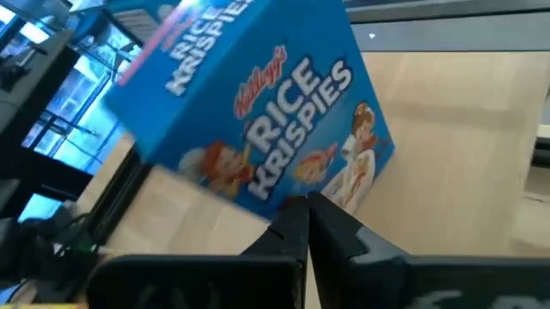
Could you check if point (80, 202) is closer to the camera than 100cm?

yes

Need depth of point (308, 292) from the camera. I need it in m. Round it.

It's roughly 0.15m from the lens.

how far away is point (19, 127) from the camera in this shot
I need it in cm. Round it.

Point (19, 127) sits about 73cm away.

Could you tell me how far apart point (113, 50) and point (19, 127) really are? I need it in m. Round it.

The distance is about 2.72m.

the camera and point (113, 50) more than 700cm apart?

no

